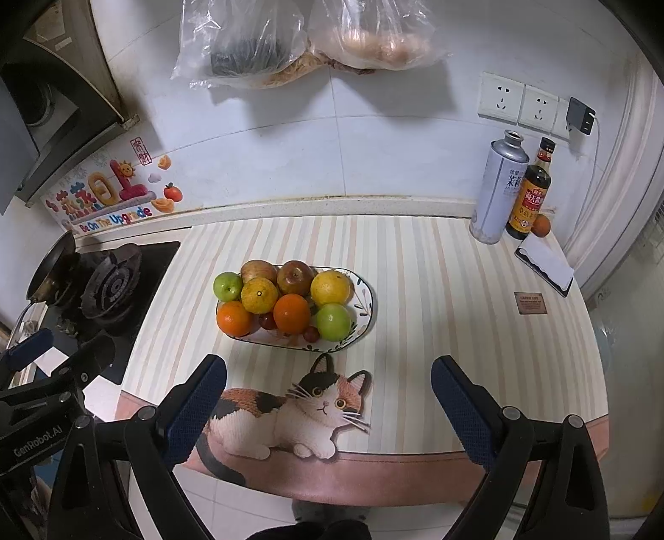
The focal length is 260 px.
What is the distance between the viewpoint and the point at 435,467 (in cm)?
26.5

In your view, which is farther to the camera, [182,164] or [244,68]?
[182,164]

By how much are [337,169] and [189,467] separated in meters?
0.621

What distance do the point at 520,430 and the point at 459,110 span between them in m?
0.494

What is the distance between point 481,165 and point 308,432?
22.84 inches

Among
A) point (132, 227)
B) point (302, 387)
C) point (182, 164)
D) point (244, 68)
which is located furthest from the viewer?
point (132, 227)

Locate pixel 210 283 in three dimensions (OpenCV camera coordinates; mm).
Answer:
(-260, 27, 517)

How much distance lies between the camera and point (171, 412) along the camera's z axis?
0.219ft

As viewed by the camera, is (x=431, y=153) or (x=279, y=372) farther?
(x=431, y=153)

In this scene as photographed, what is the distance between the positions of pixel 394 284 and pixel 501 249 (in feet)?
0.886

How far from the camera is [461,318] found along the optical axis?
40.3 centimetres

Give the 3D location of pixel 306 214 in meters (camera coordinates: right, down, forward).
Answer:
(-0.058, -0.131, 0.601)

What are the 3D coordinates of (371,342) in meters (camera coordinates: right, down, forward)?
(0.063, 0.113, 0.401)

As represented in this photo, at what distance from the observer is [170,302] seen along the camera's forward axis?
49.8cm

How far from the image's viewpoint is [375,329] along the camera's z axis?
0.414 meters

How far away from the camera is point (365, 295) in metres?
0.430

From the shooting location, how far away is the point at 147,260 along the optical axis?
1.950ft

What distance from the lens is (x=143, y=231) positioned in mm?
677

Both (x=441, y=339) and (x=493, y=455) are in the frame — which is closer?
(x=493, y=455)

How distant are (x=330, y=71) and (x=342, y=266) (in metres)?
0.363

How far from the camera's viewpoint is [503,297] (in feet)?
1.360

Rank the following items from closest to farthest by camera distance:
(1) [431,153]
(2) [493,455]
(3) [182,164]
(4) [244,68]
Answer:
(2) [493,455], (4) [244,68], (1) [431,153], (3) [182,164]

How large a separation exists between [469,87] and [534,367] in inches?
19.33
